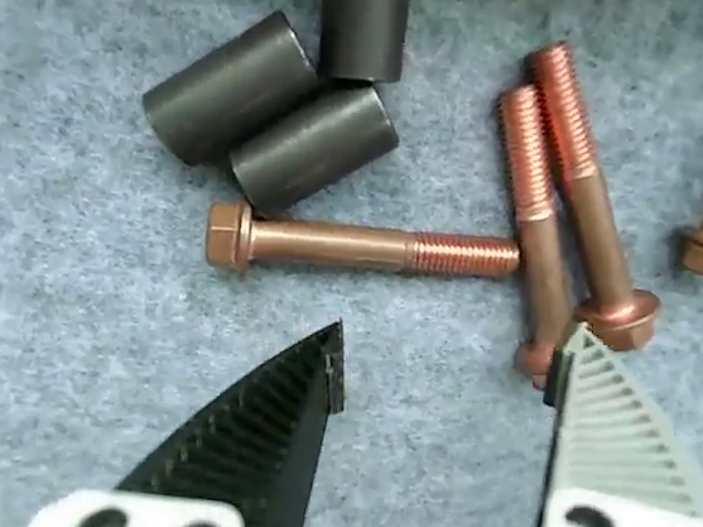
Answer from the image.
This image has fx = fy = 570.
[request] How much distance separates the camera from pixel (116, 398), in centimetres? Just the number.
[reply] 14.4
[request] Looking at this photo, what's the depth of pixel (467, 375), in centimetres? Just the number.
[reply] 15.2
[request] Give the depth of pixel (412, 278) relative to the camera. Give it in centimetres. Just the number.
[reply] 14.2
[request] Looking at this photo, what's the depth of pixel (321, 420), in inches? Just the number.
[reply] 4.6
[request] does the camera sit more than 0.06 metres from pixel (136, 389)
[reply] Yes
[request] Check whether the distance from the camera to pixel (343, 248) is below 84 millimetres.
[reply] No
